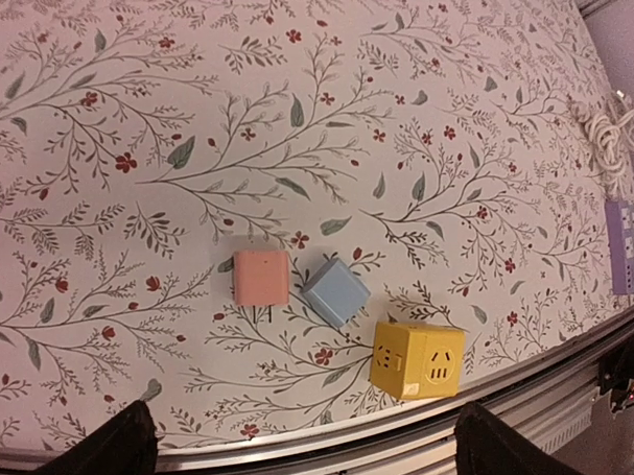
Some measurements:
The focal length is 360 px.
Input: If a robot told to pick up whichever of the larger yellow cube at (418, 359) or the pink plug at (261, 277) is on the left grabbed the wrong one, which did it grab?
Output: the larger yellow cube
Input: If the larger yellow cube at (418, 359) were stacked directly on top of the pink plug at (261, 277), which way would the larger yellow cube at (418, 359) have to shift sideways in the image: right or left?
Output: left
